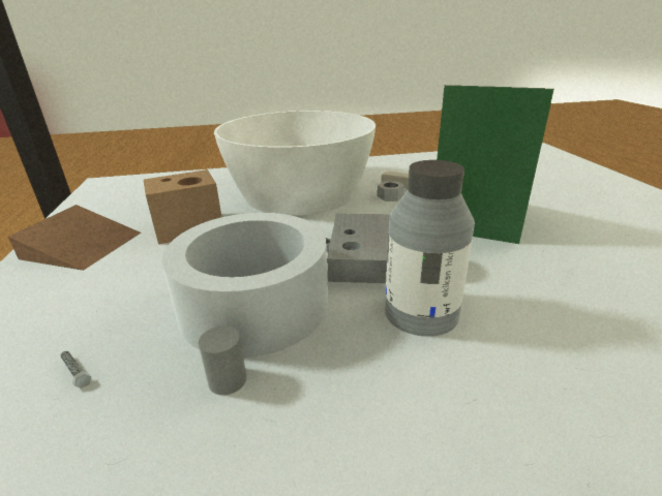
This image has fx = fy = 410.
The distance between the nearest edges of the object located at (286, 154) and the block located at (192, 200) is 2 cm.
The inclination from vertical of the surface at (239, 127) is 8°.
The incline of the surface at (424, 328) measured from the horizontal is 90°.
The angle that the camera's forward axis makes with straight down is 61°.
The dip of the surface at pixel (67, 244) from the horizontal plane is 18°.
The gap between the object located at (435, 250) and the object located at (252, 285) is 4 cm.
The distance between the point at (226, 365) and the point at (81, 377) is 8 cm.
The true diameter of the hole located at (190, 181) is 2 cm.
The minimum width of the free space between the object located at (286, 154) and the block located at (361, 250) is 4 cm.
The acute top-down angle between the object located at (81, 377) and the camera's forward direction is 45°.
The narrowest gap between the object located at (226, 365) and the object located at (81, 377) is 7 cm.
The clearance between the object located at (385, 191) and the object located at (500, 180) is 5 cm.
